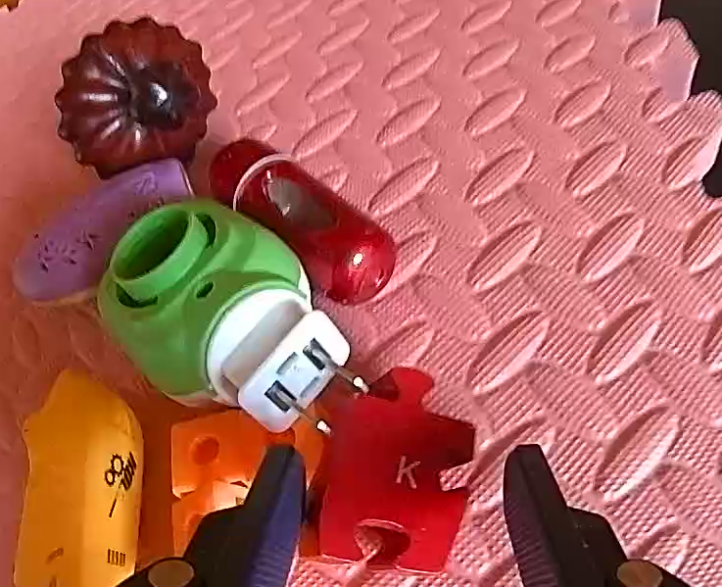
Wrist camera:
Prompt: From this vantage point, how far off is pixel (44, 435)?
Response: Roughly 0.147 metres.

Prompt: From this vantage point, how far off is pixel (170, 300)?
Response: Roughly 0.140 metres.

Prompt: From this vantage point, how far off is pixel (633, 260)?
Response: Roughly 0.161 metres.

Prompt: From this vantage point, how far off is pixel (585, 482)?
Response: Roughly 0.133 metres.

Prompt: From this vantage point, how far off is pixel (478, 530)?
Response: Roughly 0.134 metres.

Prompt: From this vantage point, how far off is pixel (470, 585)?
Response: Roughly 0.128 metres.

